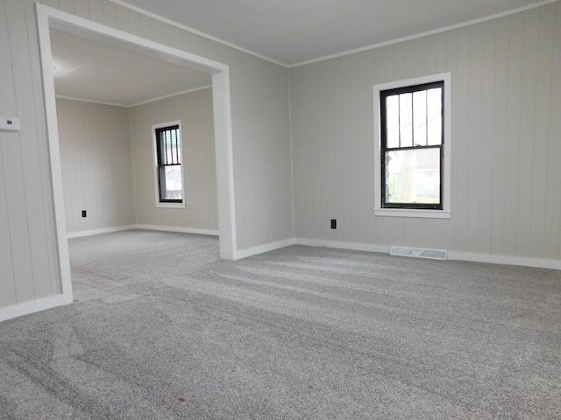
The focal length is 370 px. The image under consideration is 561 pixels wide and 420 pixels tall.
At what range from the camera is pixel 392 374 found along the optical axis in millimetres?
1831

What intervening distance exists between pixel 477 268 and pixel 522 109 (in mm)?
1660

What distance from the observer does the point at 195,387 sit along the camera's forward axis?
1.76m

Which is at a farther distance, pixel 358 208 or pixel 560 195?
pixel 358 208

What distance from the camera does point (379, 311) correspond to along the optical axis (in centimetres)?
270

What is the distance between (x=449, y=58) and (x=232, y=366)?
12.8 ft

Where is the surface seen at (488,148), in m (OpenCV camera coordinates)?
(2.21, -0.66, 3.97)

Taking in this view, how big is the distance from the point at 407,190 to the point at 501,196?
1019mm

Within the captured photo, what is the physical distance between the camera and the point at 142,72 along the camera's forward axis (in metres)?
5.41

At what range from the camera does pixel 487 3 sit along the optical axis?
3.55 meters

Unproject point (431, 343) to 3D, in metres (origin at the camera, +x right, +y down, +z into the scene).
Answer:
(0.87, 0.77, 2.15)

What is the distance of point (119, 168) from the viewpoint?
773 centimetres

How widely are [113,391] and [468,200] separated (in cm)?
383

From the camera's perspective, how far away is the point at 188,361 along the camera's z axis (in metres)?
2.01

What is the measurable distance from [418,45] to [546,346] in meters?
3.45

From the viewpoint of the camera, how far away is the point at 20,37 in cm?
270

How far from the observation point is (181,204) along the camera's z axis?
7164 mm

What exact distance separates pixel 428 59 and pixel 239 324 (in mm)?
3594

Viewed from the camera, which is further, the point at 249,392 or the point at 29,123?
the point at 29,123

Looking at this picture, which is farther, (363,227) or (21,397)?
(363,227)

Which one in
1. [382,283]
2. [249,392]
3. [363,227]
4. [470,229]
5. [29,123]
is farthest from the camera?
[363,227]

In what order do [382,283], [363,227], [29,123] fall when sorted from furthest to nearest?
[363,227] → [382,283] → [29,123]

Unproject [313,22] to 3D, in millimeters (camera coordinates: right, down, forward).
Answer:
(340, -1944, 3869)
